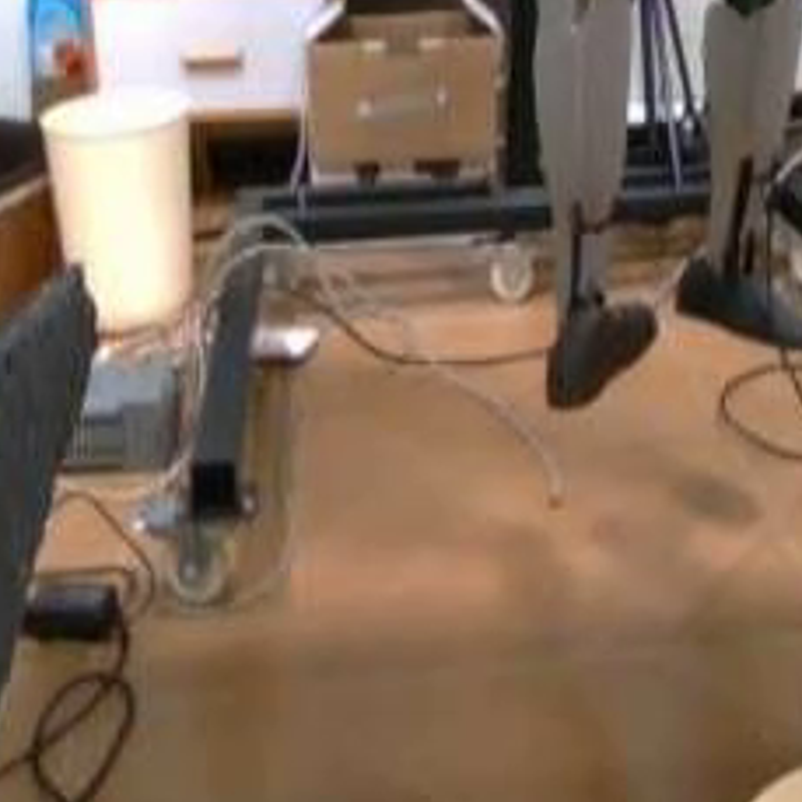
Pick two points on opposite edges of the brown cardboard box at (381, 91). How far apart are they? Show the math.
Real size ~ 35.3 cm
Edge pixels: (309, 91), (499, 91)
Size in the image = 499 - 309 = 190 px
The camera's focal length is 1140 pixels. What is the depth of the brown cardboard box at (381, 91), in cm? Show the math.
Depth = focal length * real size / size in the image = 1140 * 35.3 / 190 = 211.8 cm
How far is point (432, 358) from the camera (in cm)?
180.0
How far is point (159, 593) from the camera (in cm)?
130.1
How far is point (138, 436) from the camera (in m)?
1.518
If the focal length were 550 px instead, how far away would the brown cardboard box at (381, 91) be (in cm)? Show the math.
Depth = focal length * real size / size in the image = 550 * 35.3 / 190 = 102.2 cm
